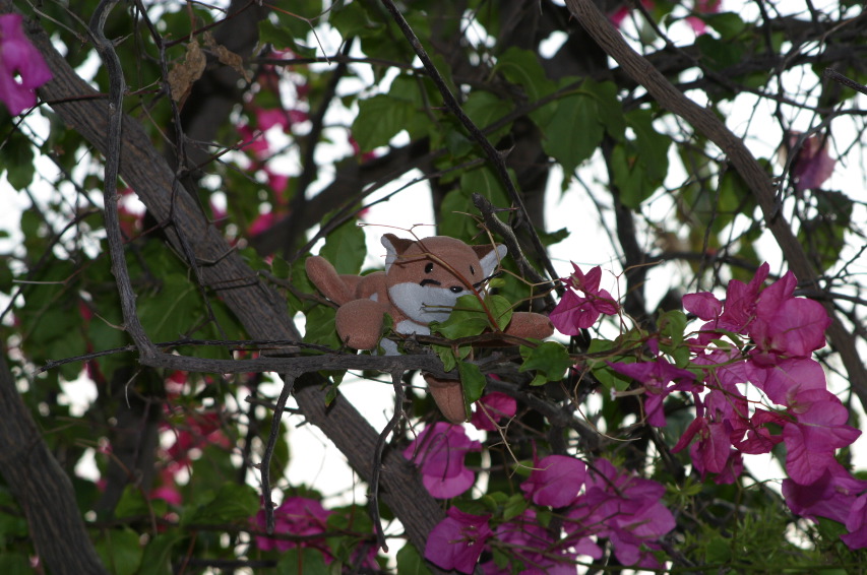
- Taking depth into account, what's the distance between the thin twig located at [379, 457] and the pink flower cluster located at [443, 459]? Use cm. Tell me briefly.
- Roughly 13.8 centimetres in a straight line.
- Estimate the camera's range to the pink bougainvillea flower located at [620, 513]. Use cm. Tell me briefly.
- Roughly 69.1 centimetres.
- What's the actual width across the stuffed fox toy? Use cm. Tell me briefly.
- About 11.1 centimetres, judging by the image.
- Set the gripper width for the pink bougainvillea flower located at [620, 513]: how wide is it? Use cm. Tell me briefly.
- About 4.0 centimetres.
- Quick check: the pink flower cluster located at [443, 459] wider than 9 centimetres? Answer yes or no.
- No.
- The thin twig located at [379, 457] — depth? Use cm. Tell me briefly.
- Approximately 58.8 centimetres.
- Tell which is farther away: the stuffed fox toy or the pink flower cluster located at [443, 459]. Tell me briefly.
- It would be the pink flower cluster.
